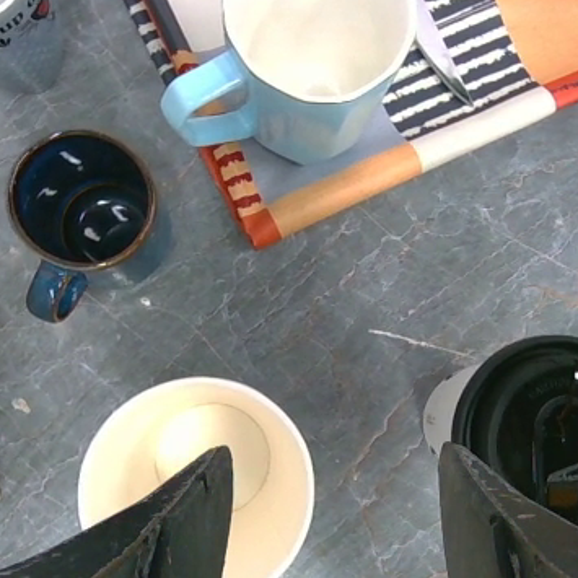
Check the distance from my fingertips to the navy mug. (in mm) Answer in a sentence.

Distance is 262 millimeters.

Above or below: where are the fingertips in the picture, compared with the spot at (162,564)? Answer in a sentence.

The fingertips appear above the spot at (162,564) in the picture.

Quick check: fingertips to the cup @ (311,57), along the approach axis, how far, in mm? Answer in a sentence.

It's 281 millimeters.

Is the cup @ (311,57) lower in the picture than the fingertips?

No.

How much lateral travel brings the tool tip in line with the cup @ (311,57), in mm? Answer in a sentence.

It comes to 14 millimeters left.

